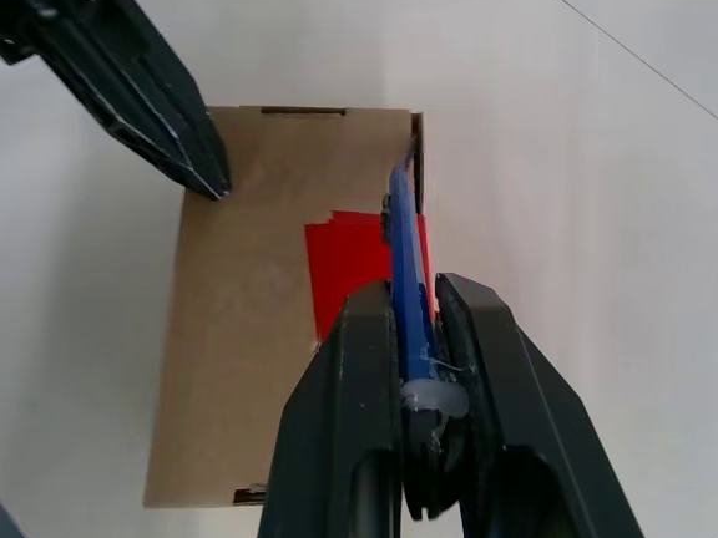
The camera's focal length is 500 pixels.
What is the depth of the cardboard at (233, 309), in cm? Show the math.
Physical size ≈ 13.9 cm
Endpoints: (150, 506), (319, 109)
Size in pixels = √((319 − 150)² + (506 − 109)²) = 431 px
Distance = focal length × physical size ÷ size in pixels = 500 × 13.9 ÷ 431 = 16.1 cm
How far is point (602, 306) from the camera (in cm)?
23.0
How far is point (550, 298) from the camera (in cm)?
23.2
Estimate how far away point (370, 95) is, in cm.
27.1
